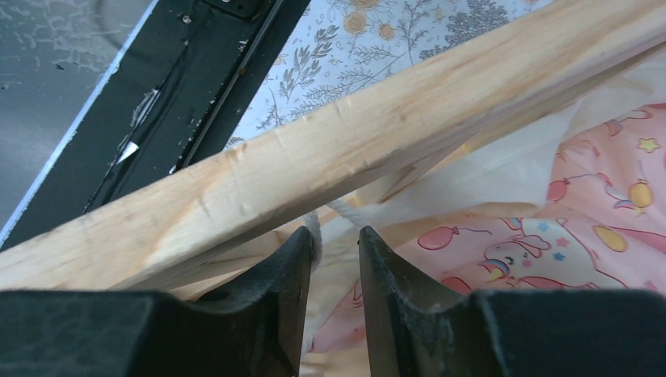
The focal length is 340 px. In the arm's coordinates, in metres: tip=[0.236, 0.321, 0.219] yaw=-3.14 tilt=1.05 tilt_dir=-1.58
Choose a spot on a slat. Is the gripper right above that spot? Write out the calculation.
Slat: at (146, 237)
Going straight down, the gripper lands at: (334, 234)
Gap right in the picture ≈ -0.037 m
Gap up in the picture ≈ -0.005 m
Picture right, in the arm's axes = (cos(yaw), sin(yaw)) = (cos(-3.14), sin(-3.14)) = (-1.000, -0.002)
Picture up, in the arm's axes = (-sin(yaw), cos(yaw)) = (0.002, -1.000)
Move = gap right × picture right + gap up × picture up = -0.037 × (-1.000, -0.002) + (-0.005) × (0.002, -1.000) = (0.037, 0.005) m
New position = tip + move = (0.236, 0.321) + (0.037, 0.005) = (0.273, 0.326) m
Length of the move = √(0.037² + 0.005²) = 0.037 m
Lined up (within 0.02 m)? 0.037 ≥ 0.02, so no
